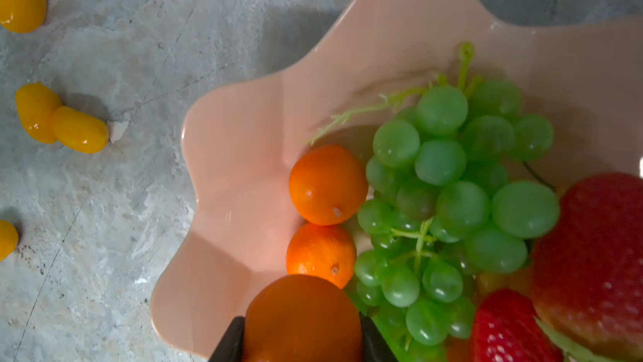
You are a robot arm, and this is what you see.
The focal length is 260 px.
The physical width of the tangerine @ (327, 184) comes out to 0.040 meters.
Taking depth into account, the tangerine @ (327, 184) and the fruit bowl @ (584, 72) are 0.110 meters apart.
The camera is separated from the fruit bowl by 0.102 meters.
